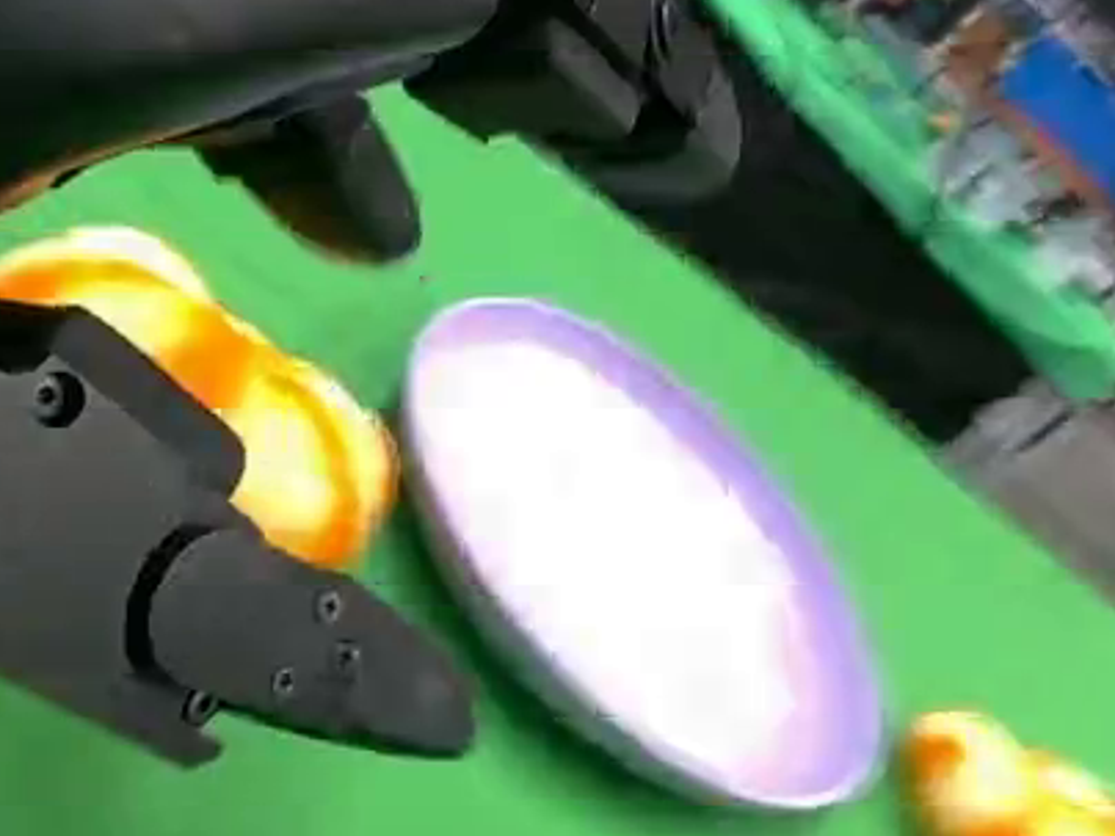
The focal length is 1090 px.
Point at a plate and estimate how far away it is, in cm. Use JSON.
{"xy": [636, 583], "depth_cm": 35.6}
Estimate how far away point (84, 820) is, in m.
0.19
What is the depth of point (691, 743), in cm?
31.5
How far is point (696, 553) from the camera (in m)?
0.40
